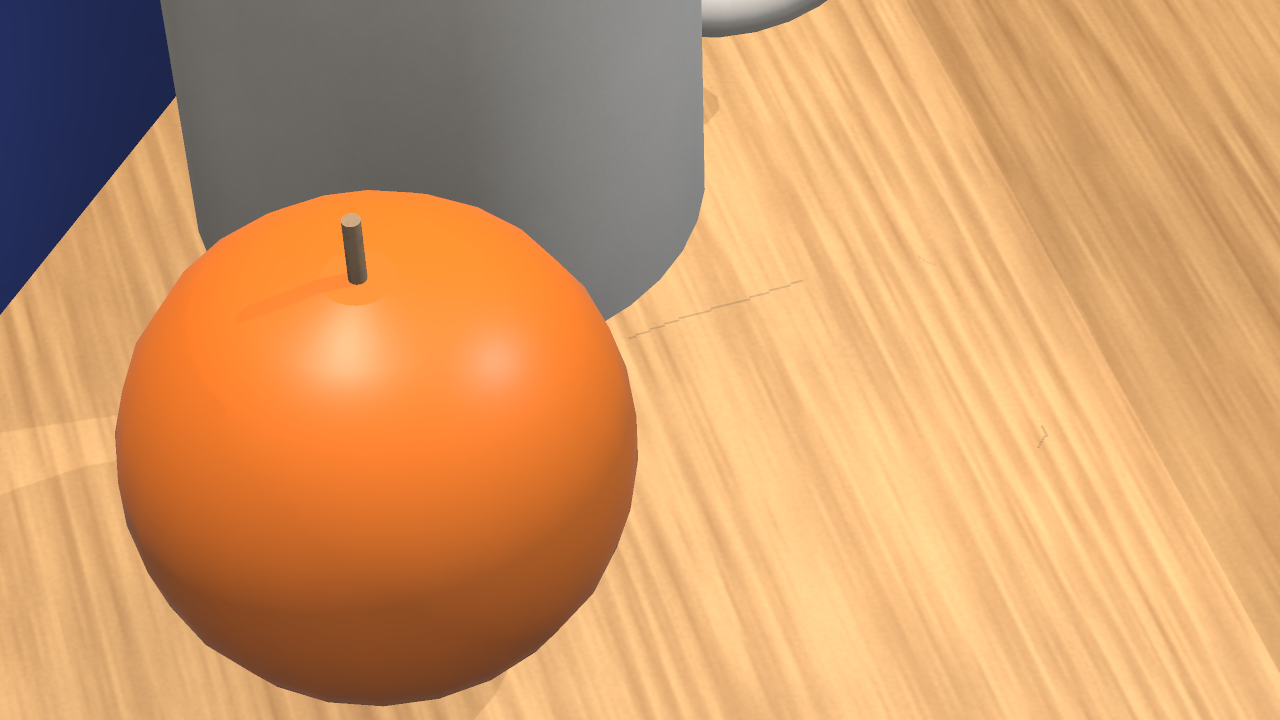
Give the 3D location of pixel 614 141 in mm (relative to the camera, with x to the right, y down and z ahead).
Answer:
(-4, -31, 500)

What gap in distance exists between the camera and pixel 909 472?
50.1 cm

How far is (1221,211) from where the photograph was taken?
536mm

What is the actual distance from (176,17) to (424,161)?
0.138 ft

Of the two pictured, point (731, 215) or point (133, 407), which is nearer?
point (133, 407)

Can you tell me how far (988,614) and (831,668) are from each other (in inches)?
0.94

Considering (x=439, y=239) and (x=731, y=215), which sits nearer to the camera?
(x=439, y=239)

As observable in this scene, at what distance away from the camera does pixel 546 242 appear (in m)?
0.505

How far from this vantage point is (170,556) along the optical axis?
1.461 feet

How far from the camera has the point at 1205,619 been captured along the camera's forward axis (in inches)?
18.96

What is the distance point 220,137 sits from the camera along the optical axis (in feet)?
1.651

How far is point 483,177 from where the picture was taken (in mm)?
492

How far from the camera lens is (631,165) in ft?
1.661

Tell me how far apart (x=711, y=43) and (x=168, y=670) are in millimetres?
148

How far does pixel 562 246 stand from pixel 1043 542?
8.1cm

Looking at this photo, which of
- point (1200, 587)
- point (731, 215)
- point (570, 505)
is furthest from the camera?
point (731, 215)

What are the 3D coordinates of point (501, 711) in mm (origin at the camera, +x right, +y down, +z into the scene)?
(-19, 48, 474)

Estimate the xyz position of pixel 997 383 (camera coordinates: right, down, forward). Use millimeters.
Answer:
(52, 3, 513)

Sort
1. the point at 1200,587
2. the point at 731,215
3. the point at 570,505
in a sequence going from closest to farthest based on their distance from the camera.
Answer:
1. the point at 570,505
2. the point at 1200,587
3. the point at 731,215

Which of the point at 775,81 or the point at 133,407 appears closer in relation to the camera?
the point at 133,407

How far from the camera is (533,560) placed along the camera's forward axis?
1.450 ft
